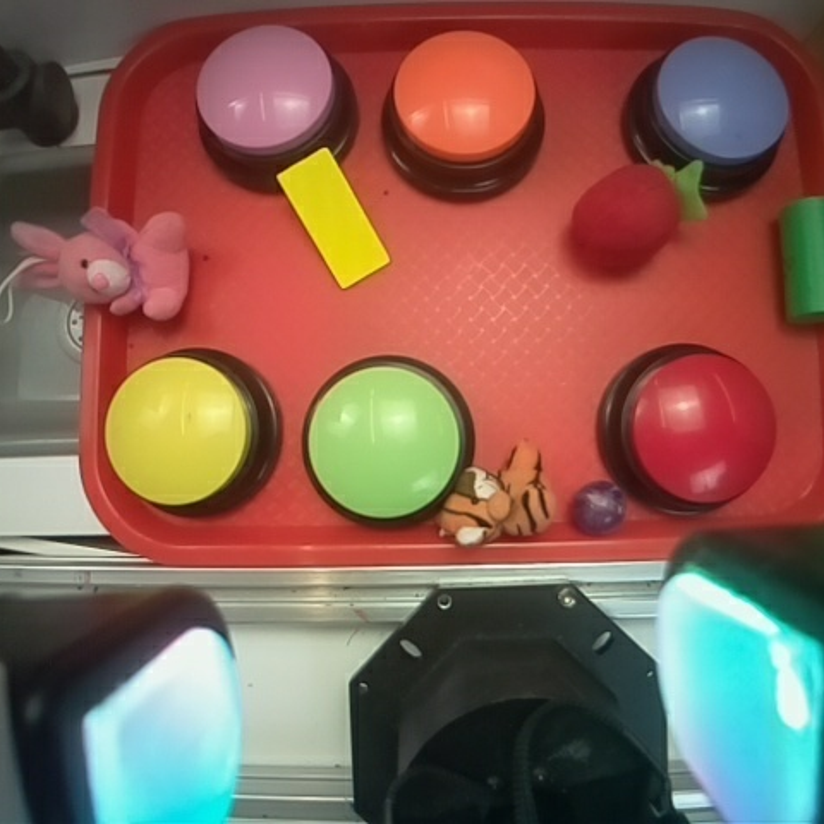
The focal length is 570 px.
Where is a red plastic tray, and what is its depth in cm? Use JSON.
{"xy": [484, 328], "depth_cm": 30.7}
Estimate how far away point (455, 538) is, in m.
0.27
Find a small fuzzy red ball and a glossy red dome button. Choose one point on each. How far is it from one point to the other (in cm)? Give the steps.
Small fuzzy red ball: at (627, 217), depth ≈ 27.0 cm
Glossy red dome button: at (696, 426), depth ≈ 26.7 cm
Offset in the image plane ≈ 10.6 cm
Depth offset = 27.0 - 26.7 = 0.3 cm
Distance = √(offset in the image plane² + depth offset²) = √(10.6² + 0.3²) = 10.6 cm
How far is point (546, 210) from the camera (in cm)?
31.1
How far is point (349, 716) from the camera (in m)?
0.27
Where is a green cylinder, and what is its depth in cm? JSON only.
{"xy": [817, 258], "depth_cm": 28.2}
